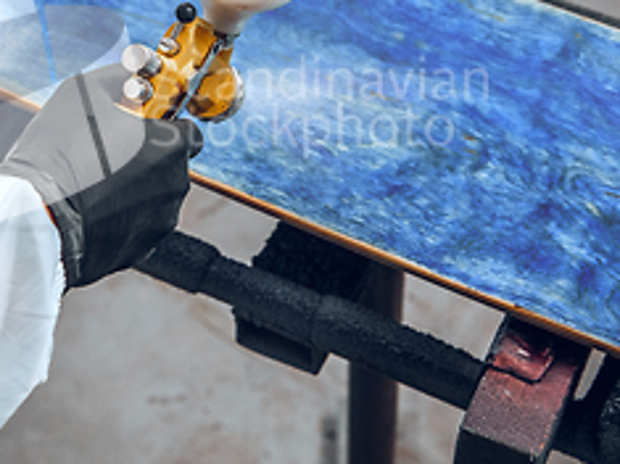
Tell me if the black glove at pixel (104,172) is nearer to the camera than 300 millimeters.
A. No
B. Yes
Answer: A
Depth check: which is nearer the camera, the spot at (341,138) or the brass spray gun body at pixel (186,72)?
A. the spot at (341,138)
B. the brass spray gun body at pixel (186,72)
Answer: B
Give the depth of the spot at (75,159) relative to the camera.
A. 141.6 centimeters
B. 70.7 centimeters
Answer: B
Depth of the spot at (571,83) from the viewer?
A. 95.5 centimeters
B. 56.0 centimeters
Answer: A
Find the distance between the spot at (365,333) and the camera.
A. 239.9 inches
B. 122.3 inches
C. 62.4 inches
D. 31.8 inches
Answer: D
